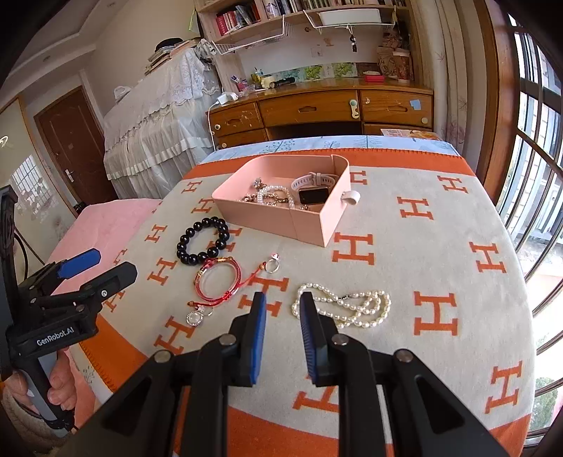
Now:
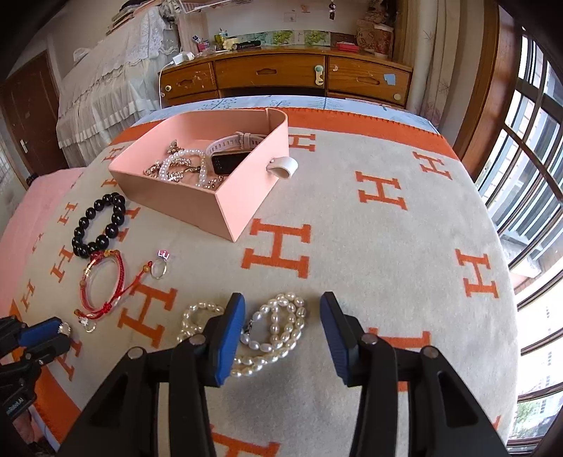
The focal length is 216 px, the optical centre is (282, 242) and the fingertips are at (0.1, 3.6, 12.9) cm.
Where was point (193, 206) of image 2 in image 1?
[297, 224]
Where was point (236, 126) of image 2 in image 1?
[308, 167]
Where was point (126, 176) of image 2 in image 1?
[232, 203]
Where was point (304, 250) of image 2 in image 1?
[370, 249]
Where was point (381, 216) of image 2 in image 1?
[416, 225]
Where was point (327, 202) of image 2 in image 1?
[380, 219]
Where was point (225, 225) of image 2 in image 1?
[321, 236]
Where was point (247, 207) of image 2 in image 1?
[332, 225]
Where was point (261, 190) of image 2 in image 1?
[338, 213]
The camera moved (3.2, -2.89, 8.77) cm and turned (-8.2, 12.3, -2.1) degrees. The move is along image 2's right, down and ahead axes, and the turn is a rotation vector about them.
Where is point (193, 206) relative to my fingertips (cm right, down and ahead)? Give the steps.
Same point in image 1: (297, 224)
Lens distortion: too large to triangulate
Depth by eye ≈ 14.1 cm
Right of the camera ≈ -6.2 cm
Down from the camera ≈ -2.5 cm
From the fingertips = (right, down, depth) - fingertips = (-6.2, -2.5, 14.1) - (0.1, 3.6, 12.9) = (-6.3, -6.1, 1.2) cm
Between the fingers? no
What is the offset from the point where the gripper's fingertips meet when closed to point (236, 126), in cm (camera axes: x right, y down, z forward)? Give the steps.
Same point in image 1: (308, 167)
Lens distortion: too large to triangulate
Depth by eye ≈ 22.0 cm
Right of the camera ≈ -5.4 cm
Down from the camera ≈ -13.5 cm
From the fingertips = (right, down, depth) - fingertips = (-5.4, -13.5, 22.0) - (0.1, 3.6, 12.9) = (-5.5, -17.1, 9.1) cm
Between the fingers? no
